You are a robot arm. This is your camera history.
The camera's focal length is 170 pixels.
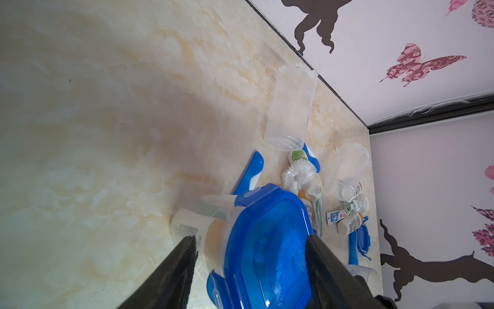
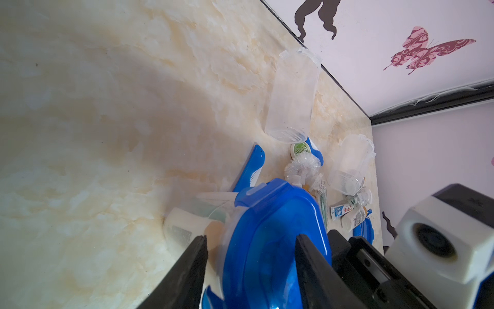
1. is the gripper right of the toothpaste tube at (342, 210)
no
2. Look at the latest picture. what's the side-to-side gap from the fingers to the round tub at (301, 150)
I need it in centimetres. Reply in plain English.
10.6 centimeters right, more or less.
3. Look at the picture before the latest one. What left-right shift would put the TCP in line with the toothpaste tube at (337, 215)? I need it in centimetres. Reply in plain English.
Looks like 23.0 centimeters right.
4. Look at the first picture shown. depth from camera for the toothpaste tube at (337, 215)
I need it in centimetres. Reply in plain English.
Its depth is about 44.9 centimeters.
